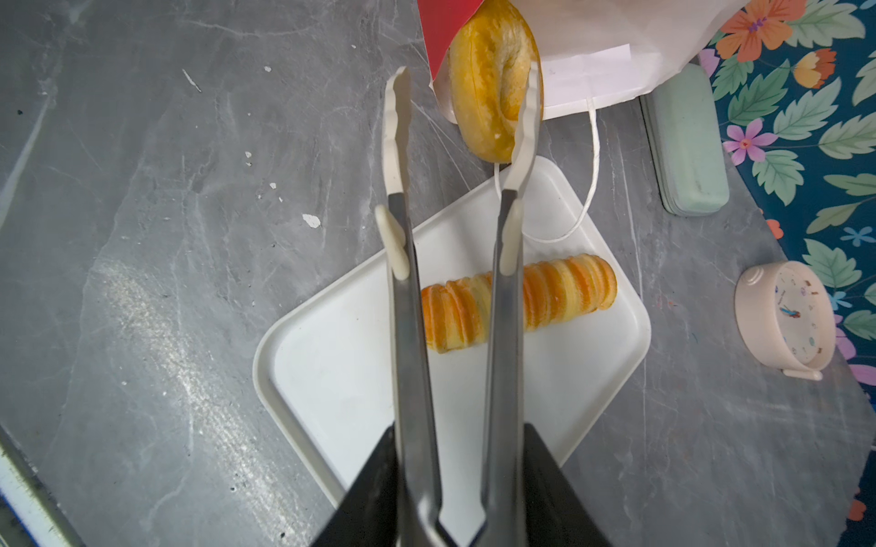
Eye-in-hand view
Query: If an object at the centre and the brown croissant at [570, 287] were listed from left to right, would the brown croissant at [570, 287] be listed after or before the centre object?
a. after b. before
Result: a
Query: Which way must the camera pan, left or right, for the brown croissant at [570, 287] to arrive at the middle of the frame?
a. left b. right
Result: b
